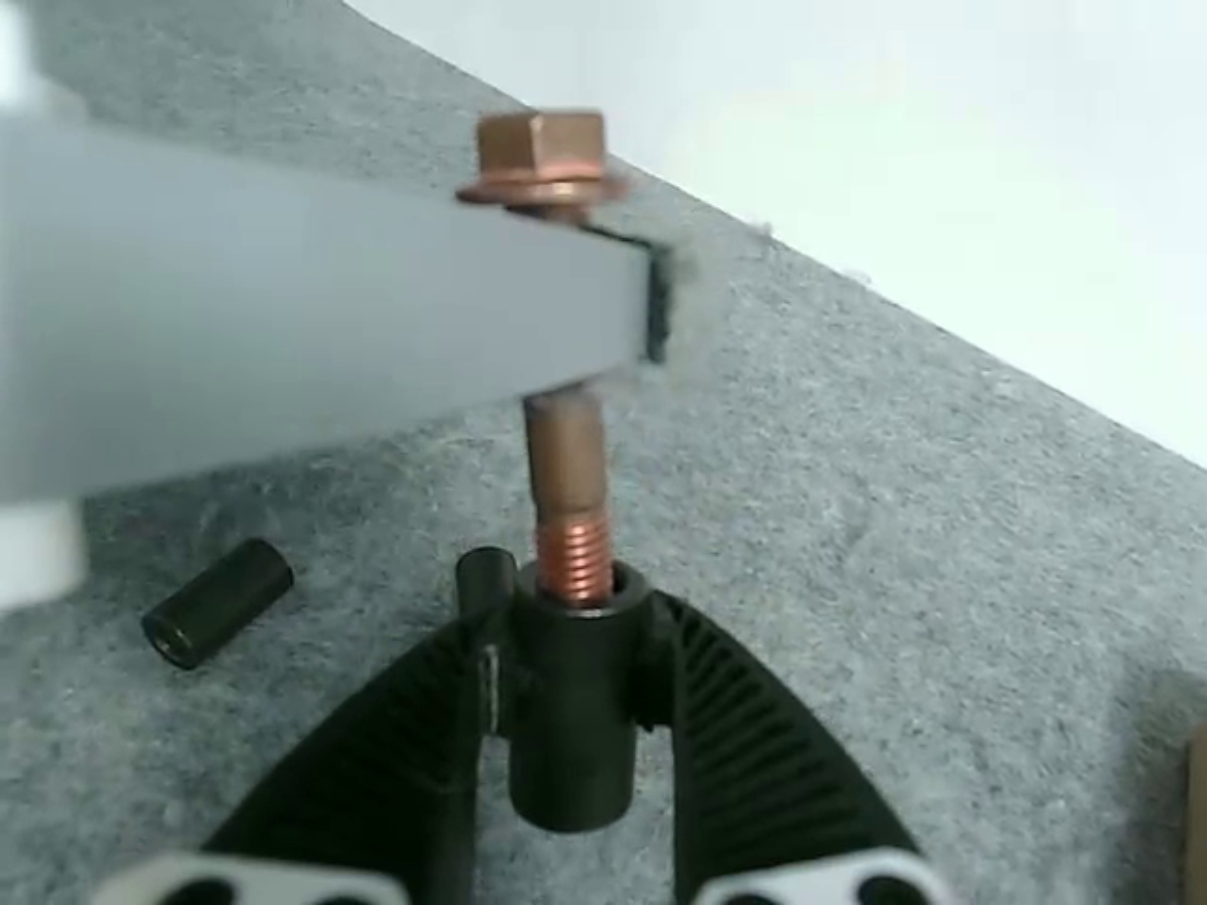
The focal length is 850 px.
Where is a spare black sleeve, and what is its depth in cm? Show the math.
Location: (217, 606)
Opposite edges: (198, 576), (239, 630)
Span in pixels = sqrt((239 - 198)^2 + (630 - 576)^2) = 68 px
Actual span ≈ 1.7 cm
Distance from the camera = focal length * actual span / span in pixels = 850 * 1.7 / 68 = 21.2 cm
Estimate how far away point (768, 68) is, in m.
0.457
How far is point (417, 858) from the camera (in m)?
0.077
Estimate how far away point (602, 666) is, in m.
0.107
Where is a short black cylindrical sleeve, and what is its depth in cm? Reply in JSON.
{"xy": [566, 707], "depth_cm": 10.7}
